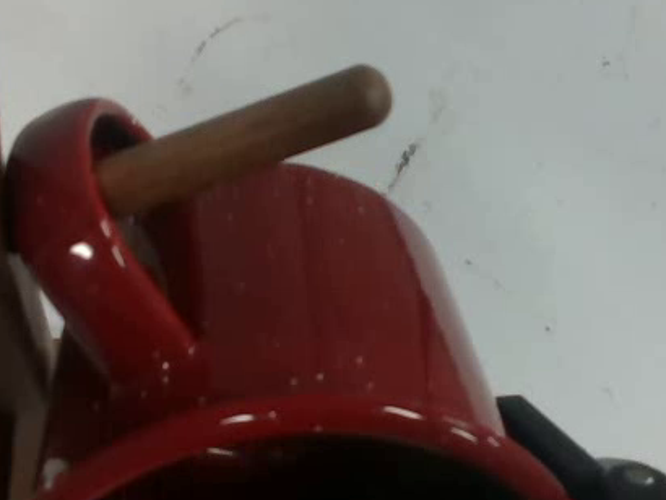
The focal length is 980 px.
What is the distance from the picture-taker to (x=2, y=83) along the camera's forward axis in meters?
0.479

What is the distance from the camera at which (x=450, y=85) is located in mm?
523

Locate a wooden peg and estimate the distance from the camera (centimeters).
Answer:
(252, 137), 13.6 centimeters

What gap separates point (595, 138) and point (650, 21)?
0.303 ft

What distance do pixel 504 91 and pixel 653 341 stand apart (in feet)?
0.503

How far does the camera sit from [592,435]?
449mm

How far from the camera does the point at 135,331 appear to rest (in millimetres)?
128

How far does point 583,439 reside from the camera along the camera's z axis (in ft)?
1.469

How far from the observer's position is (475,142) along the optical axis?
1.672ft

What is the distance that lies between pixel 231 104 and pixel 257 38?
44 mm

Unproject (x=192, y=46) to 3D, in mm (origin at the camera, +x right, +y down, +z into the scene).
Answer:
(-72, -105, 507)

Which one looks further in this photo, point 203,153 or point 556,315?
point 556,315

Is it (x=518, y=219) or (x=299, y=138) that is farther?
(x=518, y=219)

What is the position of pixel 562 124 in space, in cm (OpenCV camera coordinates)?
(12.2, -6.7, 52.3)

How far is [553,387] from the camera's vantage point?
456 mm

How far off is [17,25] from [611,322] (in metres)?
0.327

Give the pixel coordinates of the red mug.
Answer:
[317,297]

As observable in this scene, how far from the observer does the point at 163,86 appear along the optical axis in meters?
0.494
